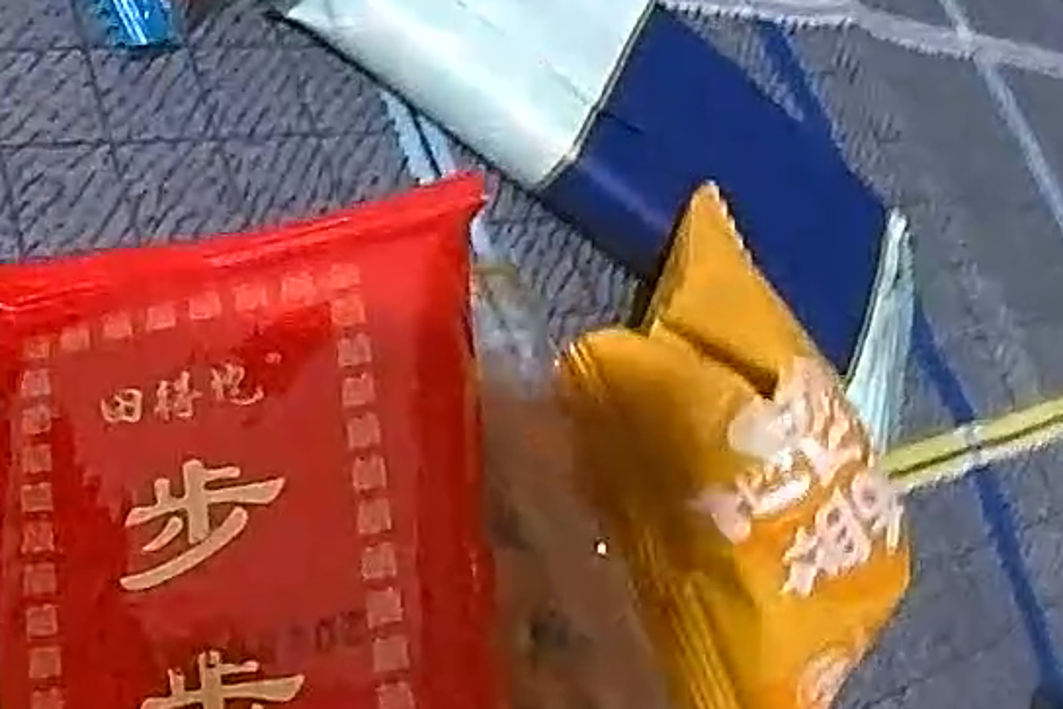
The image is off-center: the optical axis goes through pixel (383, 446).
[request] in camera coordinates (x right, y down, z forward), what is the position of the yellow wrapper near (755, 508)? use metres.
[reply] 0.046, 0.005, 0.144
